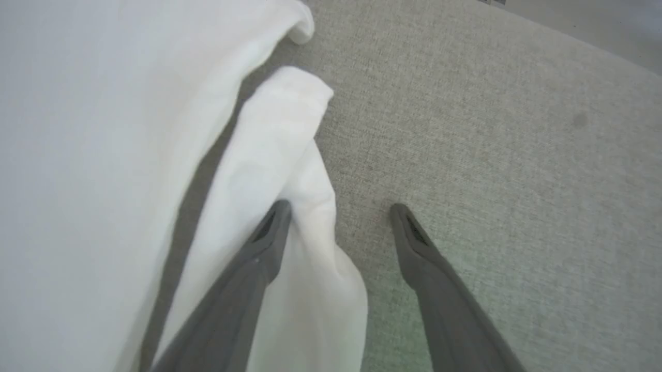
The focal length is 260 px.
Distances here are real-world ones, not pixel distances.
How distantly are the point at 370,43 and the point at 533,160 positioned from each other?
0.314 feet

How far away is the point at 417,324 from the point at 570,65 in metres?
0.152

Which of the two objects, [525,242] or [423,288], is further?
[525,242]

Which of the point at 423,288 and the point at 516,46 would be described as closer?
the point at 423,288

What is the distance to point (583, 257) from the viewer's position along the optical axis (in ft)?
0.354

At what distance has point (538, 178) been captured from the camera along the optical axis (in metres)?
0.114

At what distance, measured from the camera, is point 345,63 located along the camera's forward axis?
0.121 metres

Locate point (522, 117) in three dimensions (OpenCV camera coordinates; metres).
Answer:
(0.092, -0.033, 0.120)

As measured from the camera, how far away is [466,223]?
10.9cm

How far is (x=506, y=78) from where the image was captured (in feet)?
0.406

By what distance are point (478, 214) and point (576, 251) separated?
0.157 feet

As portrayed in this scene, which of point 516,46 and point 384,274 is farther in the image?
point 516,46

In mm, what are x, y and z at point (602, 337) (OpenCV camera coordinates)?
(117, 65, 101)

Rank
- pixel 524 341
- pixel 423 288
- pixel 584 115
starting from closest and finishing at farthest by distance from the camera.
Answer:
1. pixel 423 288
2. pixel 524 341
3. pixel 584 115

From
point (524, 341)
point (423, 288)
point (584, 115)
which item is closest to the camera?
point (423, 288)

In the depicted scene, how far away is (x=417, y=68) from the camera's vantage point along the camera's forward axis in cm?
12.2

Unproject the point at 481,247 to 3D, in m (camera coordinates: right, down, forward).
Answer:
(0.064, 0.026, 0.107)

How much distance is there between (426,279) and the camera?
0.073 meters

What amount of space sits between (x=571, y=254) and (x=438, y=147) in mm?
75

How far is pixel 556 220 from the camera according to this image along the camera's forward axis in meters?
0.110

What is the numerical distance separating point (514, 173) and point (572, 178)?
29 millimetres

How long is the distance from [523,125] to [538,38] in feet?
0.178

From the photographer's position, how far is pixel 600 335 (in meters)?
0.102
